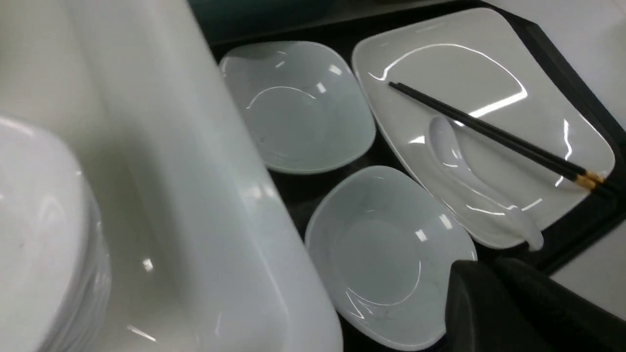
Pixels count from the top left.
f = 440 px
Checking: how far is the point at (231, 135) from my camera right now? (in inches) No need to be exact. I'd estimate 8 in.
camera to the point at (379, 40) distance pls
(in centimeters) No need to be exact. Its depth is about 45 cm.
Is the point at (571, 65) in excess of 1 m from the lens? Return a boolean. false
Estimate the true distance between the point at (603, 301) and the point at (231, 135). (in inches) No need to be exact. Straight line: 15 in.
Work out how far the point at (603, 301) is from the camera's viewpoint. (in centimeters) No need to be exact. 41 cm or so.
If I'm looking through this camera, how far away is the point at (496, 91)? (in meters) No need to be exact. Estimated at 0.48 m.
